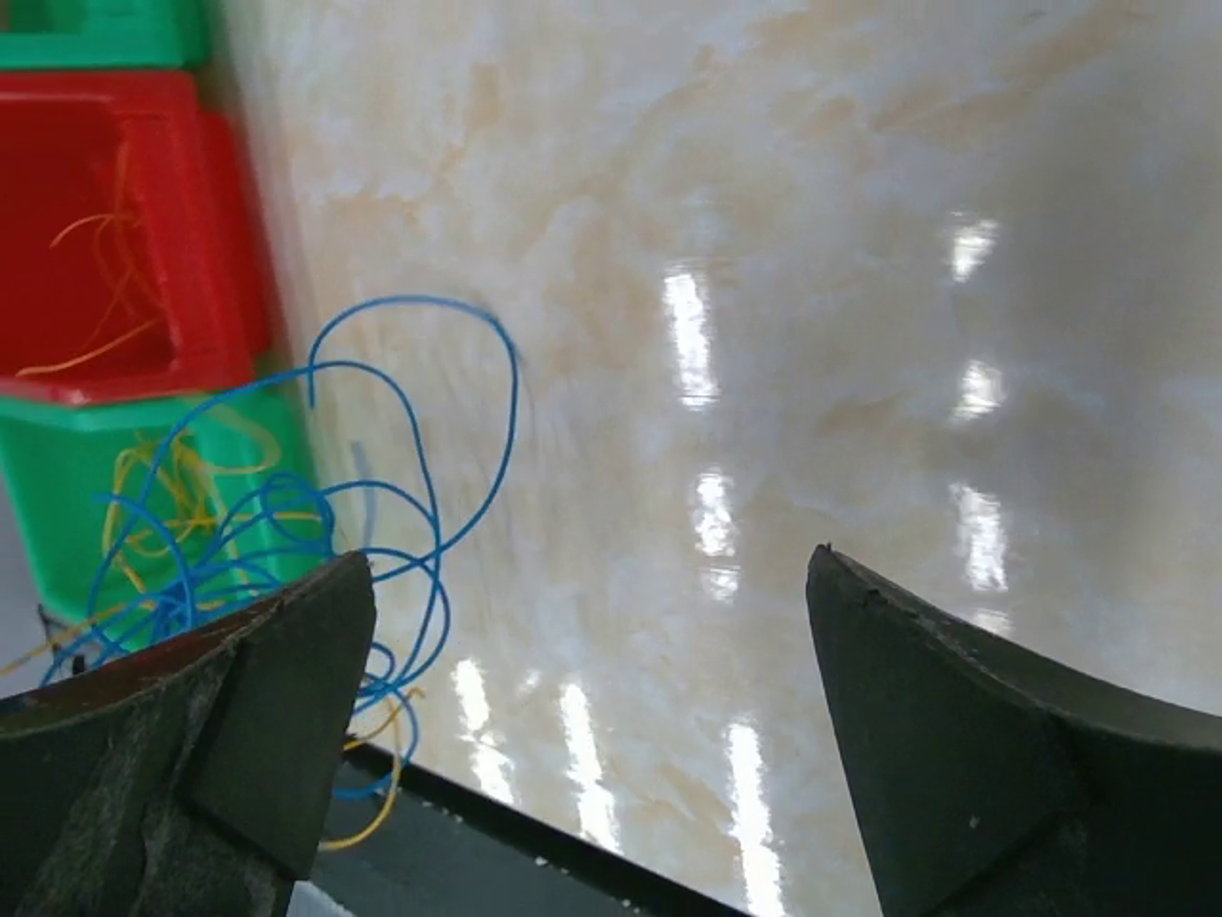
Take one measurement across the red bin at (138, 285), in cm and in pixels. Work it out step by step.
Real size ≈ 12.1 cm
Opposite edges: (135, 71), (135, 398)
Size in the image = 398 − 71 = 327 px
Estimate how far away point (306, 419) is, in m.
0.34
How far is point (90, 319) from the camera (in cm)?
40.0
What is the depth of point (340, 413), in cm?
32.3
